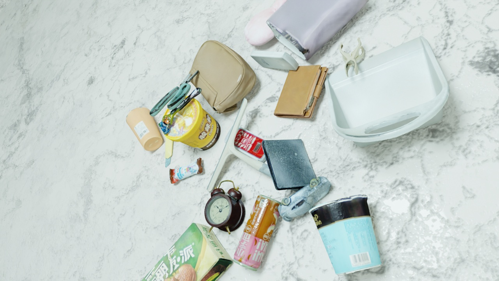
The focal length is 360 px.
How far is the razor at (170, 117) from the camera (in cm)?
86.8
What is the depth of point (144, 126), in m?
1.01
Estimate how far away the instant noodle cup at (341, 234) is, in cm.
63.4
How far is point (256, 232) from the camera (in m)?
0.72
